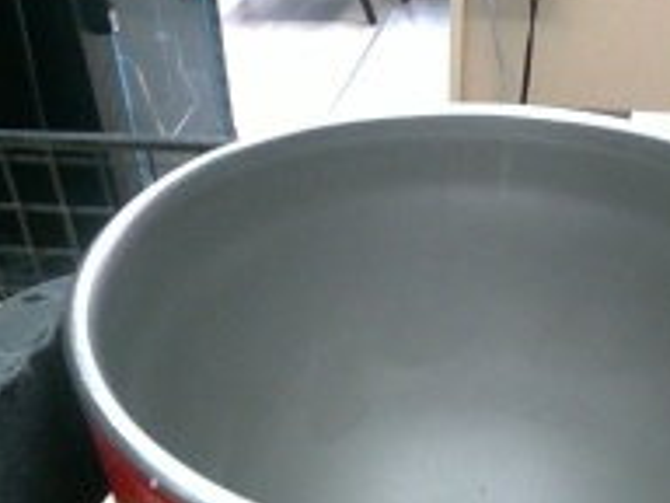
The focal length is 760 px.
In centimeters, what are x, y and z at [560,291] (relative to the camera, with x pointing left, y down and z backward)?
(-3.9, 0.7, -12.8)

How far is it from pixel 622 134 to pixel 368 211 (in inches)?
1.68

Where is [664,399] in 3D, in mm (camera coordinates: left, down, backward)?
(-51, 23, -113)

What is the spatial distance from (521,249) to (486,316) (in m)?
0.015

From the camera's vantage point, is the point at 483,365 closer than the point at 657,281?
No

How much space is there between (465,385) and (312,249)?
41 mm

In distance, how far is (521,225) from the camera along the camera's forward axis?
12.7cm

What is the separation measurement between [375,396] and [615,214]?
0.055m

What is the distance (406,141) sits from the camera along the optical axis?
0.121 meters

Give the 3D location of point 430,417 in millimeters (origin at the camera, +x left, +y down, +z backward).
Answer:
(-18, 31, -142)

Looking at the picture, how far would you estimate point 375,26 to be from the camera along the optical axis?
9.825 ft

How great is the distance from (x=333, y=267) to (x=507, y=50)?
4.440ft

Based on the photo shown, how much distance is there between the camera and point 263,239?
117mm

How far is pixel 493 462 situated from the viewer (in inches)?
5.50

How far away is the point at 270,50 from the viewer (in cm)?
280.9

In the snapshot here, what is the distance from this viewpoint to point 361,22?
3074 mm

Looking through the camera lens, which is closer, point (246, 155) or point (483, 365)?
point (246, 155)

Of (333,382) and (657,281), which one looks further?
(333,382)

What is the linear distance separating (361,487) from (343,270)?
0.041m

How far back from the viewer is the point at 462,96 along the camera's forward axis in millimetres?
1453

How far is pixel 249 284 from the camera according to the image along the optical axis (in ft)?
0.381
